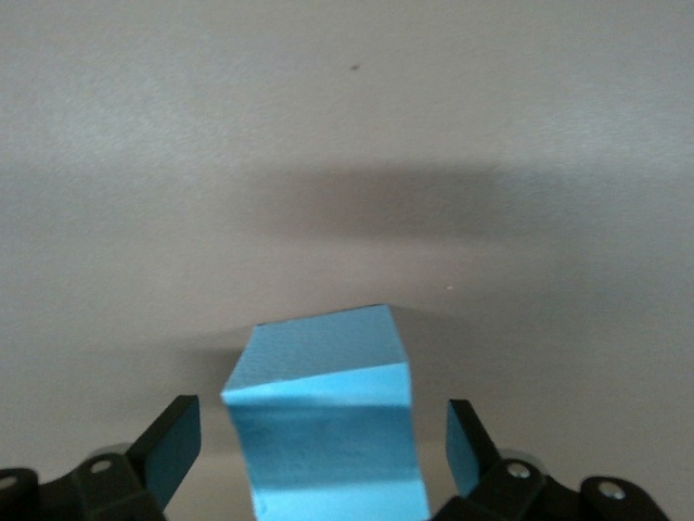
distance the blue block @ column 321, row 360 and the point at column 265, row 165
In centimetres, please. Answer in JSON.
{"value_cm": 8.2}
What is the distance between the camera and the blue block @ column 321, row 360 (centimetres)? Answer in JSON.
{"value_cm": 13.8}
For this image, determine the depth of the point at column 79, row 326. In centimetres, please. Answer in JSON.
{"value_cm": 17.8}
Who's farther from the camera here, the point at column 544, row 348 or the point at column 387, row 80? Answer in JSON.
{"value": "point at column 544, row 348"}
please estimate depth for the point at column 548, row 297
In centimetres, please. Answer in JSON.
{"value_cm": 18.7}
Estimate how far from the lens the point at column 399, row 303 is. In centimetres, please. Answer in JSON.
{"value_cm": 18.4}
